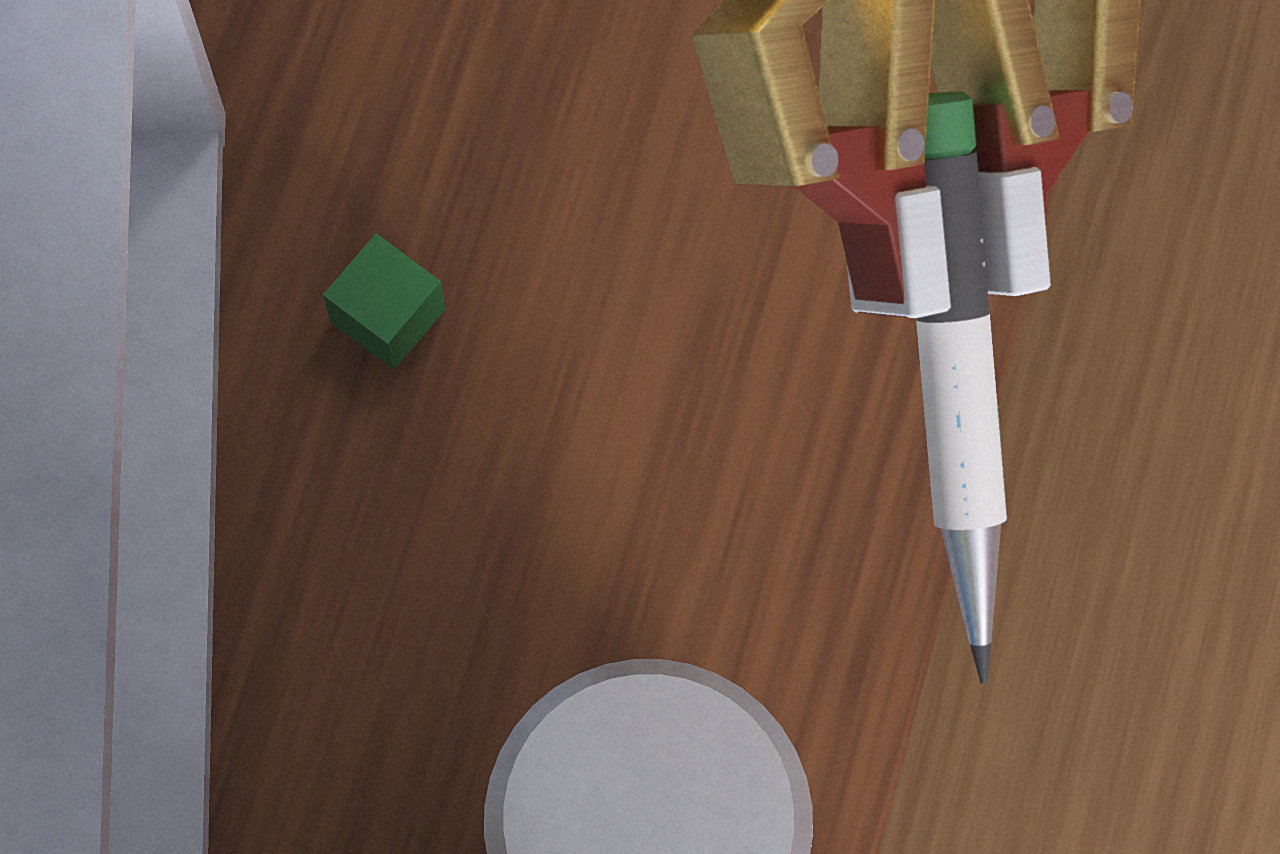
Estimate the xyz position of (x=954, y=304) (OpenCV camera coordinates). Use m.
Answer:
(0.045, -0.018, 0.397)

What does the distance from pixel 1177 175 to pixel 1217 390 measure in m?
0.129

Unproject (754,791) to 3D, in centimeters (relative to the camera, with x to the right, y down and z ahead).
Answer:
(2.3, 7.3, 55.0)

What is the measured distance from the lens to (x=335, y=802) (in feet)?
2.199

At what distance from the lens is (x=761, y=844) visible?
0.547 metres

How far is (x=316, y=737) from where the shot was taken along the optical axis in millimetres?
675

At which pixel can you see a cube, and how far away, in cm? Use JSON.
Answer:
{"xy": [384, 301], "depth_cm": 68.6}

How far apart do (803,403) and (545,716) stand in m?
0.172

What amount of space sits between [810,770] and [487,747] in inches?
3.12

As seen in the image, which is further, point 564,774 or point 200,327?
point 200,327

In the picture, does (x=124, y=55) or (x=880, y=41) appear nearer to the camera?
(x=880, y=41)

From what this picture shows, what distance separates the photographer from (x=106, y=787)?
529 mm

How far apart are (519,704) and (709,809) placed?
137mm

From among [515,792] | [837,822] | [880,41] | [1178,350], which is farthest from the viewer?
[1178,350]

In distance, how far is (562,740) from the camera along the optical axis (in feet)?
1.812

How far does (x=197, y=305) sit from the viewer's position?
697mm

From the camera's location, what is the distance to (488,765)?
2.210 ft

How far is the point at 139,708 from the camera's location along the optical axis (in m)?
0.667
